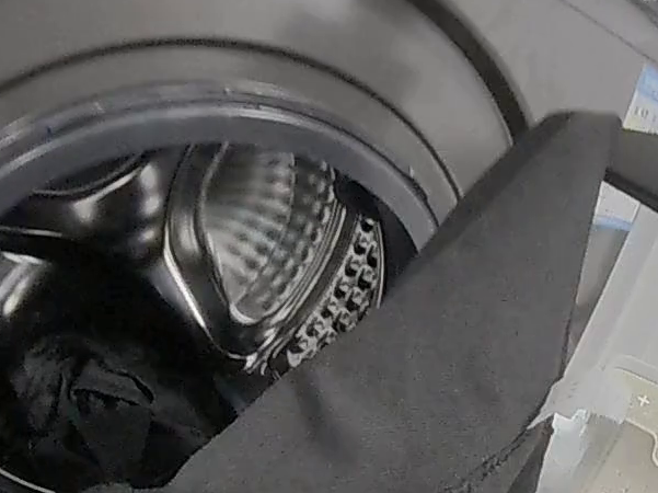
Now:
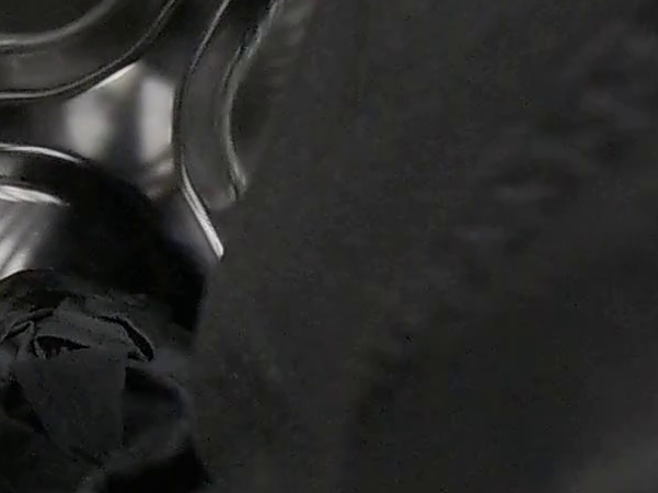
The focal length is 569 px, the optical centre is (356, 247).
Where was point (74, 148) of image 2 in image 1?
[79, 228]
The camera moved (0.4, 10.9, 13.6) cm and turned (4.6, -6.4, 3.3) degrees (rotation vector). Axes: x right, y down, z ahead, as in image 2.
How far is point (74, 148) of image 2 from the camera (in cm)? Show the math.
Same point in image 1: (79, 228)
Lens distortion: too large to triangulate
Estimated depth ≈ 36.3 cm
